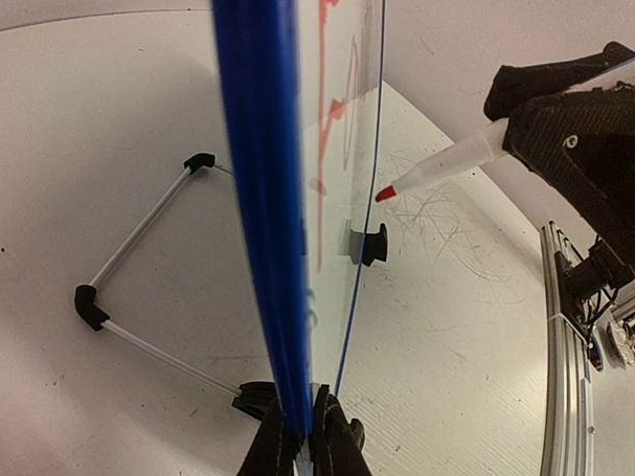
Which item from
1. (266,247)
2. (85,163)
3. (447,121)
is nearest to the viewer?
(266,247)

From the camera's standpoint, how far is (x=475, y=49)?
1.902ft

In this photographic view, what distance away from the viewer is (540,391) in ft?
1.066

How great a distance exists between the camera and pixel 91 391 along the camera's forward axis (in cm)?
13.8

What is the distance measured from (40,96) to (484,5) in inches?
28.12

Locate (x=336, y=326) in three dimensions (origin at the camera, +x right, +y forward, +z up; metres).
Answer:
(0.013, 0.241, -0.061)

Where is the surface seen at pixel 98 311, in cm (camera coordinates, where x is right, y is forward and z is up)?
(-11.3, 15.8, -3.9)

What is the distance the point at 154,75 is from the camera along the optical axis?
1.011 feet

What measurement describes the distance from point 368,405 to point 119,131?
273 millimetres

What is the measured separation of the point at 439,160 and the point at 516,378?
0.327 m

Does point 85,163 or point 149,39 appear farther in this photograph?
point 149,39

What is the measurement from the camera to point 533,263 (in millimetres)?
522

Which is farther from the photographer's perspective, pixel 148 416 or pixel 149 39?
pixel 149 39

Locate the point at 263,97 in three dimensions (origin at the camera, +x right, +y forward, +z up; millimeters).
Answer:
(-5, 30, 13)

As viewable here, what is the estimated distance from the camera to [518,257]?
1.632ft

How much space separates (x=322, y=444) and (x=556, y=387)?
41.6 cm

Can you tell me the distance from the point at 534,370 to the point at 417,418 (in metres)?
0.211

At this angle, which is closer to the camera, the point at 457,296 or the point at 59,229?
the point at 59,229

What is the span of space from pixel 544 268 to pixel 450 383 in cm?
41.7

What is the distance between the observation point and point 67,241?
0.174 m

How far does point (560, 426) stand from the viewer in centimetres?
29.1

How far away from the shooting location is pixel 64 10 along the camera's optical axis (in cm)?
30.2

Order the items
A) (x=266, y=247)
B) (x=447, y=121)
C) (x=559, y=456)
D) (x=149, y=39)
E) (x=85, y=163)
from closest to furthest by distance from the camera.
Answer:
(x=266, y=247) → (x=85, y=163) → (x=559, y=456) → (x=149, y=39) → (x=447, y=121)
